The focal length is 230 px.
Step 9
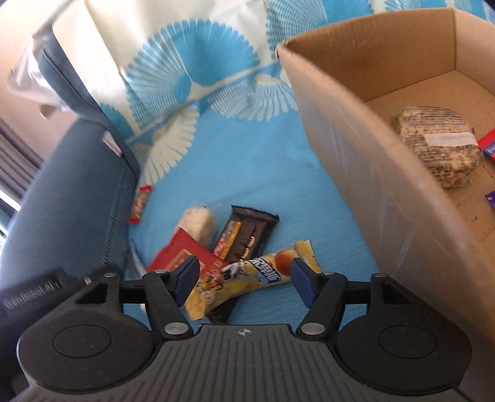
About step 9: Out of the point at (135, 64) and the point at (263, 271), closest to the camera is the point at (263, 271).
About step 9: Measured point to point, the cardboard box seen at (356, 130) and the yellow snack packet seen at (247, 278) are 0.13 m apart.
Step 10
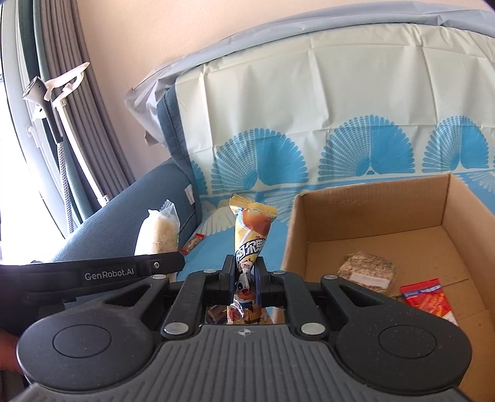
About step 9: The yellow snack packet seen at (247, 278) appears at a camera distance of 0.18 m.
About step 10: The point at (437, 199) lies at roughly 0.30 m from the camera.
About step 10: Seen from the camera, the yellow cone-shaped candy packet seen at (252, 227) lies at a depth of 0.13 m.
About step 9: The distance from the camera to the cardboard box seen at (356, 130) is 0.10 m.
